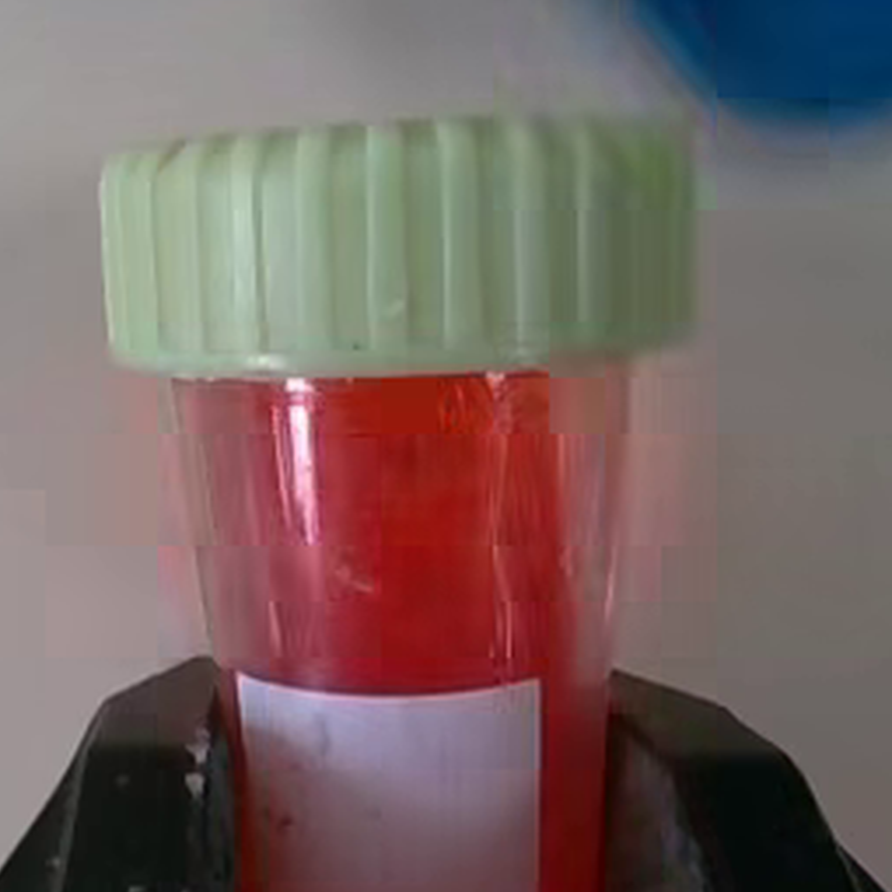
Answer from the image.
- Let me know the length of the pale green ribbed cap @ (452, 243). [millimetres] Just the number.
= 35
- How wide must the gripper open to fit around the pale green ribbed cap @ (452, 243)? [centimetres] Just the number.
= 1.3
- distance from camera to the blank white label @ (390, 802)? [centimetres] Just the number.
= 8.2
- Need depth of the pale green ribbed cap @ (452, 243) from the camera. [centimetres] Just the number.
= 7.3
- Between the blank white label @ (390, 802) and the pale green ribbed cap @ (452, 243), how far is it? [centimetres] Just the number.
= 3.2
